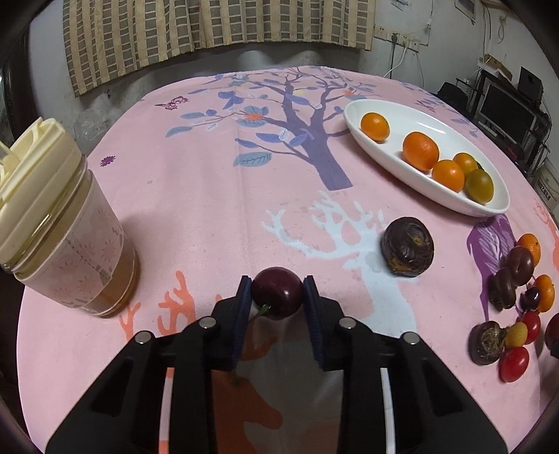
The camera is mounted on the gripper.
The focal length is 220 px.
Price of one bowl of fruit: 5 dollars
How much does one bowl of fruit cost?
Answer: One bowl of fruit costs 5 dollars.
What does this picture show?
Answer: Two black gripper fingers hold a round, dark red, fruit-like object above a pink table covering, with more fruit-like items and a white dish nearby.
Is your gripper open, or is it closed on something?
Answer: It is closed on a small, round, dark red object.
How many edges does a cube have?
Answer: Twelve edges
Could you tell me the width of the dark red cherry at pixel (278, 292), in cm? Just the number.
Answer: 2.7
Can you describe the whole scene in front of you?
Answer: A table with a pink covering printed with colourful trees fills most of the view, and your black fingers hold a dark red round object over it. A white oval dish of orange fruit-like items sits at the back right, with more small fruit-like pieces along the right edge. A container with a cream-coloured lid stands on the left, and a patterned curtain hangs in the background.
